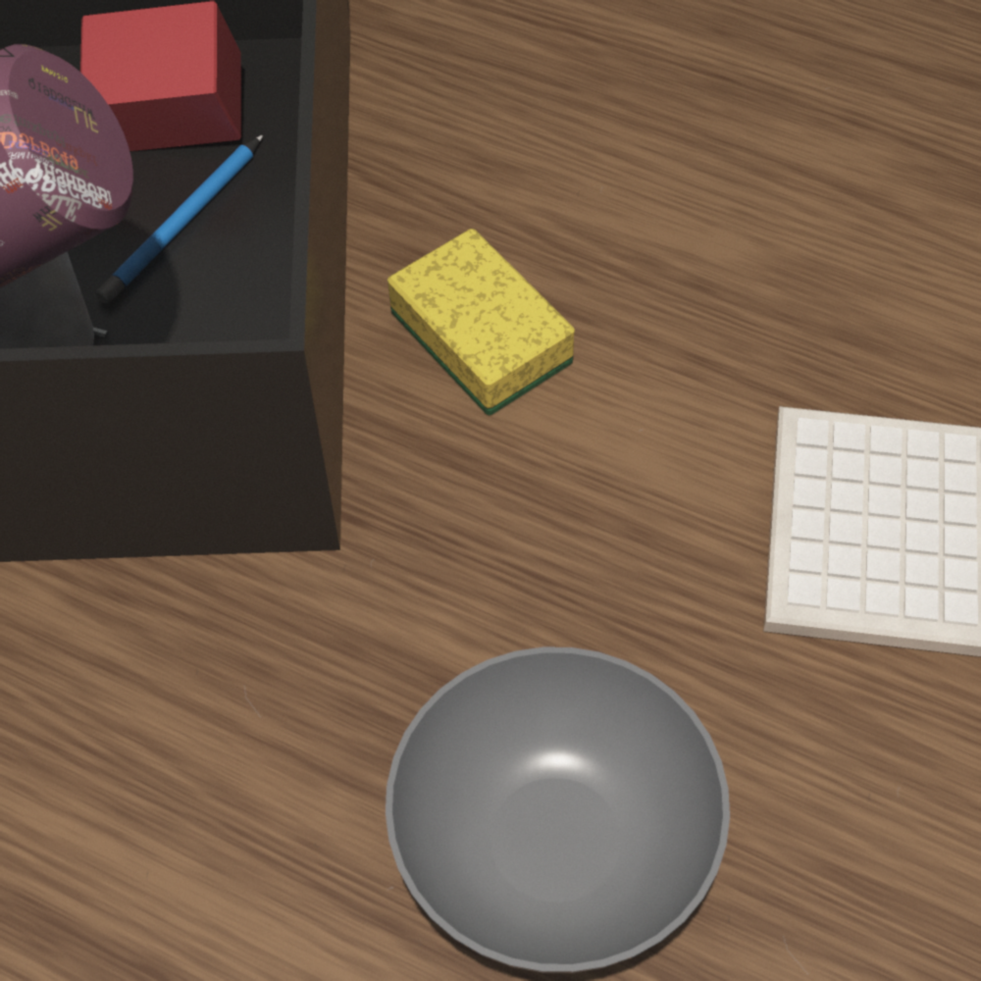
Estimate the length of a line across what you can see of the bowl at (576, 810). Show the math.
Actual size ≈ 15.0 cm
Endpoints: (386, 810), (729, 810)
Size in the image = 729 - 386 = 343 px
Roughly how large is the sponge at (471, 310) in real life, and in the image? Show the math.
Actual size ≈ 9.6 cm
Endpoints: (422, 257), (540, 383)
Size in the image = √((540 - 422)² + (383 - 257)²) = 173 px
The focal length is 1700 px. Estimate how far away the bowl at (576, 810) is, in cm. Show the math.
Distance from the camera = focal length × actual size / size in the image = 1700 × 15.0 / 343 = 74.3 cm
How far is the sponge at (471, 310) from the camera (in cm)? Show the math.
Distance from the camera = focal length × actual size / size in the image = 1700 × 9.6 / 173 = 94.3 cm
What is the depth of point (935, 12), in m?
1.080
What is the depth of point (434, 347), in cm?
92.9
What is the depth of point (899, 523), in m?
0.859
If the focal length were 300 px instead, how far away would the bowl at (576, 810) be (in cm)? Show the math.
Distance from the camera = focal length × actual size / size in the image = 300 × 15.0 / 343 = 13.1 cm
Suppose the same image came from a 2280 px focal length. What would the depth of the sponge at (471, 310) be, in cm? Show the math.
Distance from the camera = focal length × actual size / size in the image = 2280 × 9.6 / 173 = 126.5 cm
